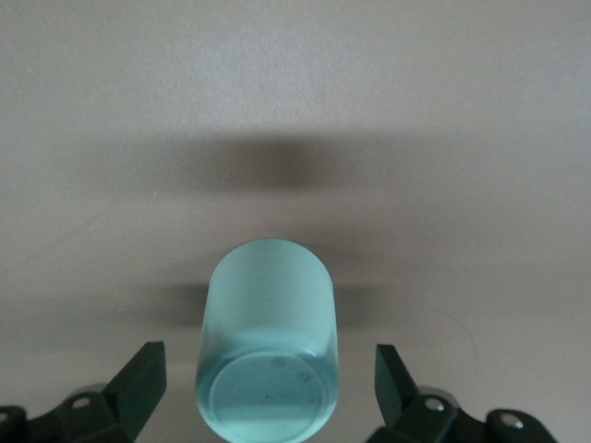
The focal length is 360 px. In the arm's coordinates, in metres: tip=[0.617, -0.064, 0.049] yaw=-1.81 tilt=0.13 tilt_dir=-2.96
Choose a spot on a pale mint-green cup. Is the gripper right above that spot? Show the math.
Pale mint-green cup: at (269, 346)
Where the gripper would land: (274, 352)
Error right in the image ~ -0.001 m
Error up in the image ~ 0.022 m
Image right, in the arm's axes = (cos(yaw), sin(yaw)) = (cos(-1.81), sin(-1.81)) = (-0.237, -0.972)
Image up, in the arm's axes = (-sin(yaw), cos(yaw)) = (0.972, -0.237)
Move = error right * image right + error up * image up = -0.001 * (-0.237, -0.972) + 0.022 * (0.972, -0.237) = (0.022, -0.004) m
New position = tip + move = (0.617, -0.064) + (0.022, -0.004) = (0.639, -0.068) m
Distance to move = sqrt(0.022**2 + (-0.004)**2) = 0.022 m
Lined up (within 0.02 m)? 0.022 >= 0.02, so no
